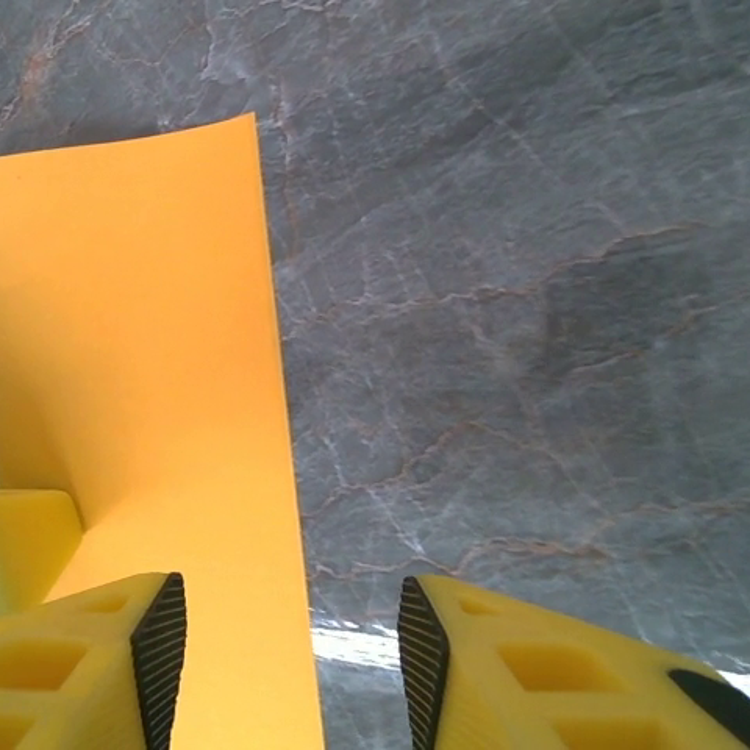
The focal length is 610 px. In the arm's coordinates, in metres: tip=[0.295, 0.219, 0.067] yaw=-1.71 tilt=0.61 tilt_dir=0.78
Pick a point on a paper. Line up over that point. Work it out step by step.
Paper: pixel (144, 391)
Spot straight below the gripper: (404, 504)
Offset right in the image ≈ -0.074 m
Offset up in the image ≈ 0.022 m
Image right, in the arm's axes = (cos(yaw), sin(yaw)) = (cos(-1.71), sin(-1.71)) = (-0.139, -0.990)
Image up, in the arm's axes = (-sin(yaw), cos(yaw)) = (0.990, -0.139)
Move = offset right * image right + offset up * image up = -0.074 * (-0.139, -0.990) + 0.022 * (0.990, -0.139) = (0.032, 0.070) m
New position = tip + move = (0.295, 0.219) + (0.032, 0.070) = (0.327, 0.289) m
Distance to move = sqrt(0.032^2 + 0.070^2) = 0.077 m
Lined up before the move (within 0.02 m)? 0.077 >= 0.02, so no
